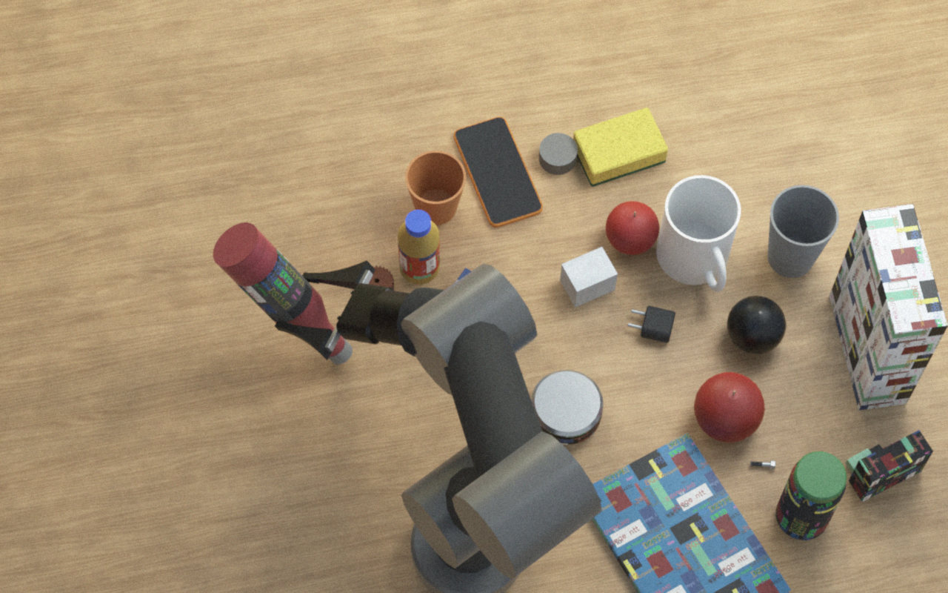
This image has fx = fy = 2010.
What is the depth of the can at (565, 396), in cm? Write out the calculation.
True size ≈ 9.0 cm
Opposite edges: (557, 370), (581, 441)
Size in the image = √((581 - 557)² + (441 - 370)²) = 75 px
Distance = focal length × true size / size in the image = 2010 × 9.0 / 75 = 241.2 cm
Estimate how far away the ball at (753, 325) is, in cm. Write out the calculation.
True size ≈ 6.9 cm
Opposite edges: (726, 325), (785, 325)
Size in the image = 785 - 726 = 59 px
Distance = focal length × true size / size in the image = 2010 × 6.9 / 59 = 235.1 cm
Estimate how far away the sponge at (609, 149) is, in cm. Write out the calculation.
True size ≈ 10.8 cm
Opposite edges: (579, 160), (660, 133)
Size in the image = √((660 - 579)² + (160 - 133)²) = 85 px
Distance = focal length × true size / size in the image = 2010 × 10.8 / 85 = 255.4 cm
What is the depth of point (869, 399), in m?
2.370
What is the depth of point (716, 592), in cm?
228.5
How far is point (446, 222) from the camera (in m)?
2.499
